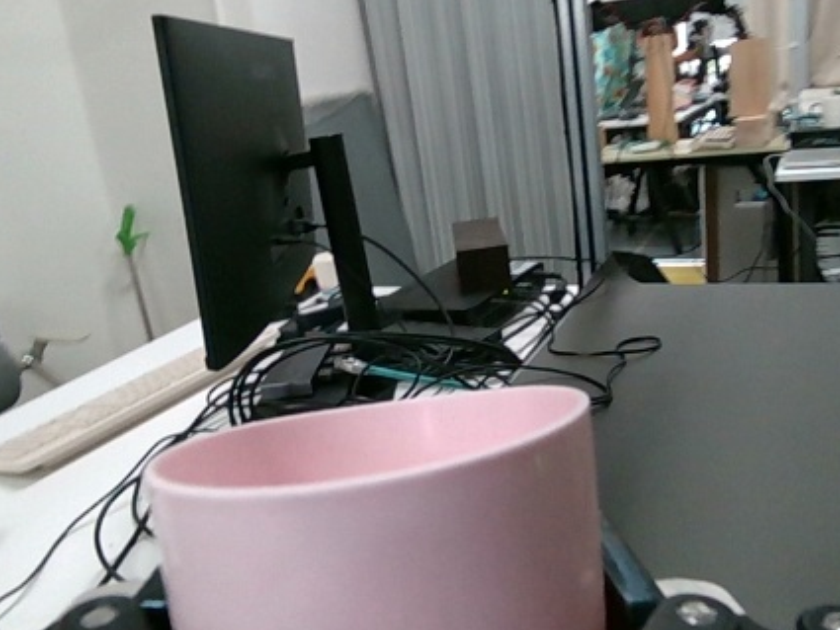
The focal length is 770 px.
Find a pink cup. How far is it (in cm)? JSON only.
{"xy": [376, 561], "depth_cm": 9.4}
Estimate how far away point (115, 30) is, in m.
2.32
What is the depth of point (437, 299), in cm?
115.8
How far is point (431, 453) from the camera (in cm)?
16.3
